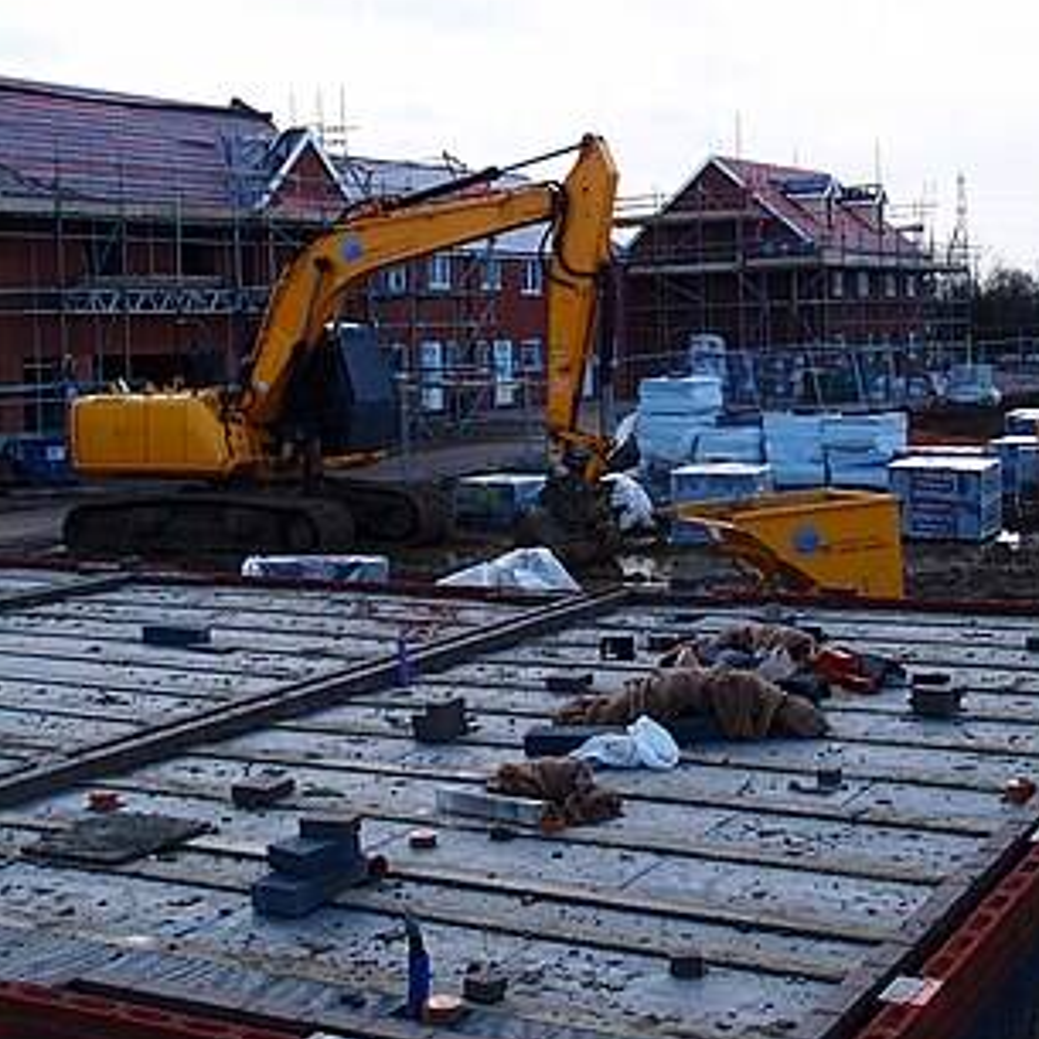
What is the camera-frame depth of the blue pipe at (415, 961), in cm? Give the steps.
Opposite edges: (417, 919), (415, 1021)
True size across the view ≈ 30.2 cm
Size in the image = sqrt((417 - 415)^2 + (1021 - 919)^2) = 102 px
Focal length ≈ 1860 px
Depth = focal length * true size / size in the image = 1860 * 30.2 / 102 = 550.7 cm
